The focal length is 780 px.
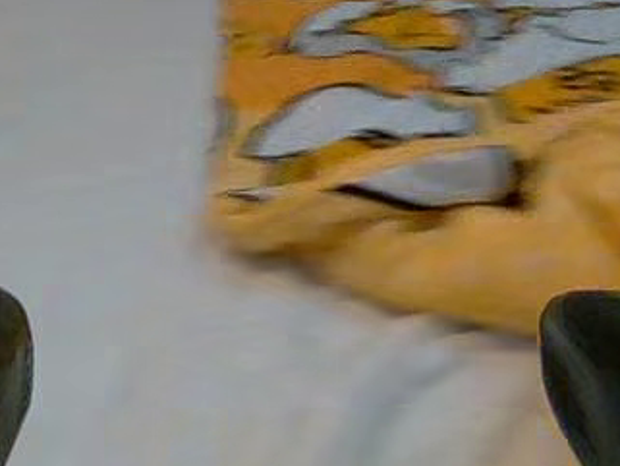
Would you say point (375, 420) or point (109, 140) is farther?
point (109, 140)

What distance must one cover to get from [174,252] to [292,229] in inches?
2.77

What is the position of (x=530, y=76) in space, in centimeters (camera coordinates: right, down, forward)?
(15.0, -10.8, 56.2)

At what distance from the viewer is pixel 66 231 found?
1.359ft

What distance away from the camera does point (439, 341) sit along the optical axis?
32.1 centimetres

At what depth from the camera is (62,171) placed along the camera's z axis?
48.0 cm

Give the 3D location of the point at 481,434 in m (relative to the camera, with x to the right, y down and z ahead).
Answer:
(0.060, 0.072, 0.285)

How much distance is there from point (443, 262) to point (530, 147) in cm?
6.8

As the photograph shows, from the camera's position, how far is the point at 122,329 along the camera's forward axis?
0.338 meters

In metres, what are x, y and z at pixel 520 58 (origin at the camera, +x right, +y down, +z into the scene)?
(0.152, -0.127, 0.596)

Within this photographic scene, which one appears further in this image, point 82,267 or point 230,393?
point 82,267

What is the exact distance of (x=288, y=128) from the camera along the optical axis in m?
0.492

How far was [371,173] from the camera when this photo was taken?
13.61 inches

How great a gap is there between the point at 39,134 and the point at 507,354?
0.362 meters

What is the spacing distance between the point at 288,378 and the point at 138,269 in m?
0.110

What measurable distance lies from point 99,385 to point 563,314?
0.242 m

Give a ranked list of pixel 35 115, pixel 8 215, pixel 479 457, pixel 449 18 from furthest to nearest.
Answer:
pixel 449 18
pixel 35 115
pixel 8 215
pixel 479 457

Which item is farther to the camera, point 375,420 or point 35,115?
point 35,115

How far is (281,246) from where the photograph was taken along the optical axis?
14.27 inches

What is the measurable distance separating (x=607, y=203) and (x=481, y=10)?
0.436m

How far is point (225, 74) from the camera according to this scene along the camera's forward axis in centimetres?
59.5

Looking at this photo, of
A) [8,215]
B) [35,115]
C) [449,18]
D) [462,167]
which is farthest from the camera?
[449,18]

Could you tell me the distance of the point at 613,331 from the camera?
91 millimetres
